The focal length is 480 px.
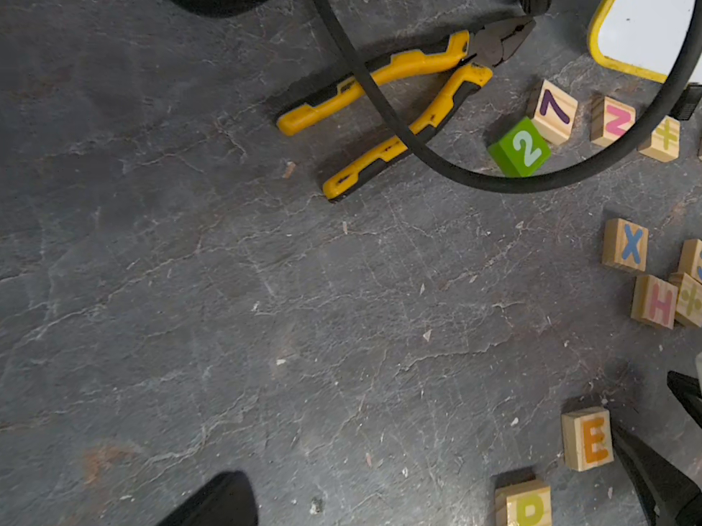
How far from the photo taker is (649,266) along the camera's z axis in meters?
0.314

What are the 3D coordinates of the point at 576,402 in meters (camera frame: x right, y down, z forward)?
(0.146, 0.085, 0.291)

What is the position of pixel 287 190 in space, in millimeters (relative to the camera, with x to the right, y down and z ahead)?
(-28, -36, 262)

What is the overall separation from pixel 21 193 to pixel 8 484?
106 millimetres

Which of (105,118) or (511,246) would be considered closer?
(105,118)

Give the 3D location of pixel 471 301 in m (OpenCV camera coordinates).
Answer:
(0.073, 0.021, 0.279)

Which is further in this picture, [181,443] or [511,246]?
[511,246]

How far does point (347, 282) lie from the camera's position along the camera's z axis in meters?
0.265

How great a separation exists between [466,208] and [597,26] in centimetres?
13.8

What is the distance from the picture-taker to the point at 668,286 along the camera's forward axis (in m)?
0.299

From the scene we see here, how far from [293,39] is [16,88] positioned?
116 mm

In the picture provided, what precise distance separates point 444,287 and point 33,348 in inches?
7.11

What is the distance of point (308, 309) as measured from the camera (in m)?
0.260

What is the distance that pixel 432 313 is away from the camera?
0.274 metres

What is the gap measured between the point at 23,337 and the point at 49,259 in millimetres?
30

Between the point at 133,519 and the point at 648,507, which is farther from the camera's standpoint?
the point at 648,507

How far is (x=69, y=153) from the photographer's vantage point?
24.4 cm

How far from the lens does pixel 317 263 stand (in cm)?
26.2

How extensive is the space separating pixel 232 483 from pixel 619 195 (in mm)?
313

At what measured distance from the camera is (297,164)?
0.864 feet

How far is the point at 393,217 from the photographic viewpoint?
0.273 metres
